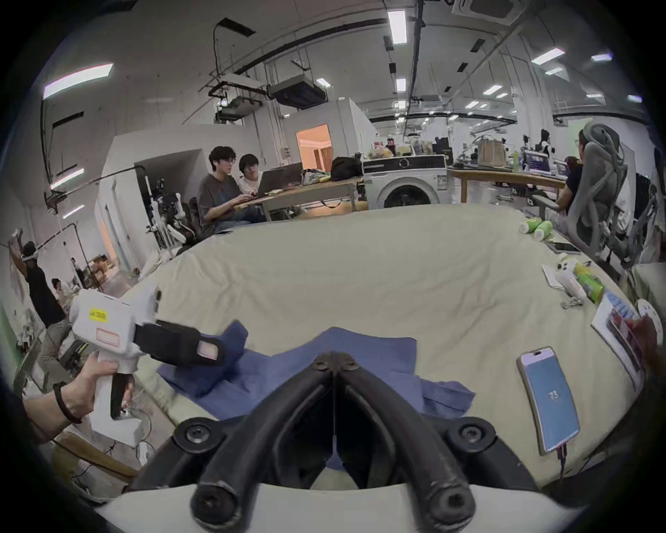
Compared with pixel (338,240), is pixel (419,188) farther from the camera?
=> Yep.
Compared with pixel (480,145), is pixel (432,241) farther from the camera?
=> Nope.
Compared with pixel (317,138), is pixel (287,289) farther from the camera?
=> Nope.
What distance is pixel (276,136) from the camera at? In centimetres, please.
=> 517.2 centimeters.
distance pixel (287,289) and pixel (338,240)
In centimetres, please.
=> 29.3 centimeters.
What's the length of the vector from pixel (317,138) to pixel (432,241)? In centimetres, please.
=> 634.1 centimeters.
